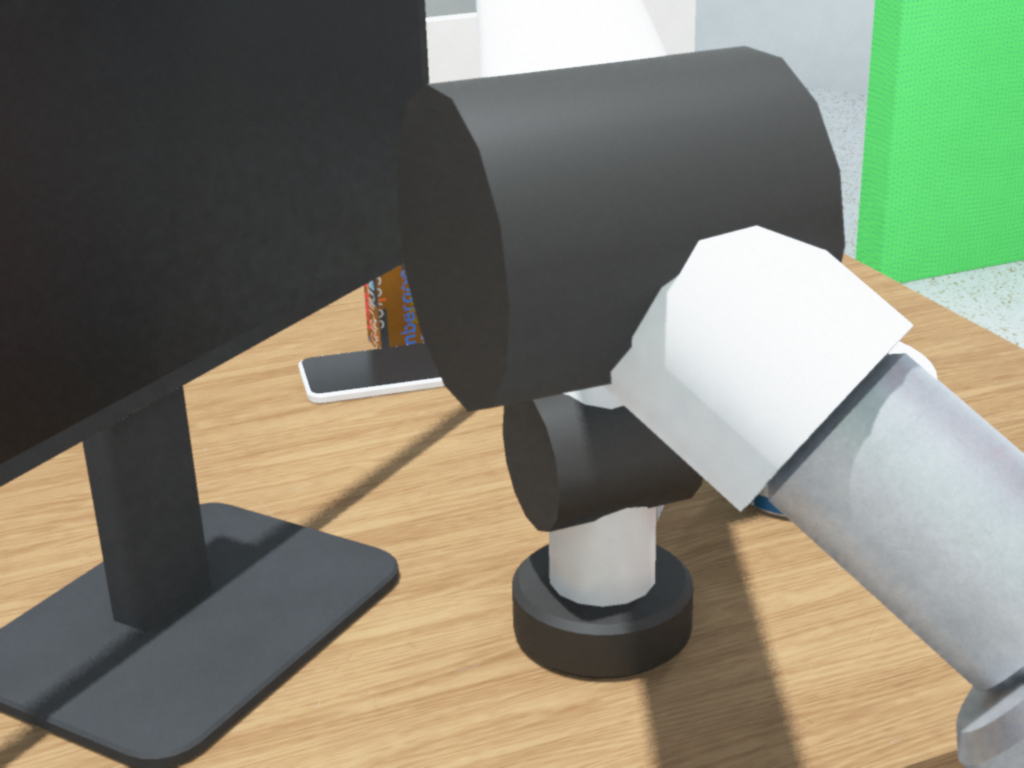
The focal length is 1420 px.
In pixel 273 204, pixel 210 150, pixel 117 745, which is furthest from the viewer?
pixel 273 204

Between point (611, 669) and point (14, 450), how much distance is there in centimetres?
32.5

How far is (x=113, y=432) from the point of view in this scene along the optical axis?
2.458 feet

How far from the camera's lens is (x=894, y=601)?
1.044ft

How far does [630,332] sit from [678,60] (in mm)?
70

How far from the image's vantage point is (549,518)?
2.407 ft

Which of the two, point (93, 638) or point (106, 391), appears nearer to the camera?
point (106, 391)

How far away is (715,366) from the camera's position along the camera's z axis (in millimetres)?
312

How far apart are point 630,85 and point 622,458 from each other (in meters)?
0.415

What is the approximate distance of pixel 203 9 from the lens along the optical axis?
734 mm

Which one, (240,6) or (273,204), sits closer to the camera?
(240,6)

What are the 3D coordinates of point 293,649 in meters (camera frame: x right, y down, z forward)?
(-0.120, 0.146, 0.783)

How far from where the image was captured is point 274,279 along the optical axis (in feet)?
2.713

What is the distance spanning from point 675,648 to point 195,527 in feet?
0.930

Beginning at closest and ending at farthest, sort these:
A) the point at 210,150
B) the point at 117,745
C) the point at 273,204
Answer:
the point at 117,745
the point at 210,150
the point at 273,204

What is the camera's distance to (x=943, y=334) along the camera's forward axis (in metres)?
1.178

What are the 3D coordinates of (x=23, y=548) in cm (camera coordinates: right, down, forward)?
(-31.3, 10.5, 90.9)

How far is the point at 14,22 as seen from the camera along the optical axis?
2.074ft

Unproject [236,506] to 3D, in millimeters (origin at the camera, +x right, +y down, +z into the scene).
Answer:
(-180, 80, 930)

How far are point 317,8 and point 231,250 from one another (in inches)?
5.91

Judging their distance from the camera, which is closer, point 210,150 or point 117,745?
point 117,745

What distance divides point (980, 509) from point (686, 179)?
0.312 ft

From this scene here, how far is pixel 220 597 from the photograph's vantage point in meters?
0.832
